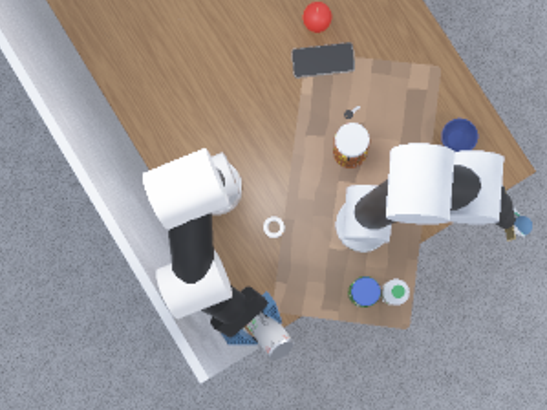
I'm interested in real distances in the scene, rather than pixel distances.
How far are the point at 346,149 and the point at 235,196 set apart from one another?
0.299 metres

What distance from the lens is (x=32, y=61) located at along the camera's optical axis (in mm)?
1477

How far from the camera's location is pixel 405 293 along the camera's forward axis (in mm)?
1410

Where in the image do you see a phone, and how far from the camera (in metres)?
(322, 61), 1.622 metres

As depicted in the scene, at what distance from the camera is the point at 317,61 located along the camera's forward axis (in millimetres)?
1624

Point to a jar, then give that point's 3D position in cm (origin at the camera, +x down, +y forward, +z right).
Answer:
(352, 145), at (-13.5, 146.6, 18.3)

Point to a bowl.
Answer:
(460,136)

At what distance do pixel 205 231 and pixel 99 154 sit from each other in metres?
0.594

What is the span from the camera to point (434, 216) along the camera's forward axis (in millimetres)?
979

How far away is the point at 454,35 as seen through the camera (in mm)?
2300

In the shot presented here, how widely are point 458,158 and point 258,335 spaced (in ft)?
1.954

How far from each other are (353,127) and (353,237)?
28.2 centimetres

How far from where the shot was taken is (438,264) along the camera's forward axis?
217.1cm

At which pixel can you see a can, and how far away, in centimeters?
(271, 335), 137.3 centimeters

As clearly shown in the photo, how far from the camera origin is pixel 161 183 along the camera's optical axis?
1016mm

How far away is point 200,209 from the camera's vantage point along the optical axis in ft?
3.384

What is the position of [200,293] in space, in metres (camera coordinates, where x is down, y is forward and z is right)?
(0.162, 1.133, -0.133)

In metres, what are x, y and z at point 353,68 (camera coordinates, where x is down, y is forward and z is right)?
(-0.338, 1.613, 0.203)
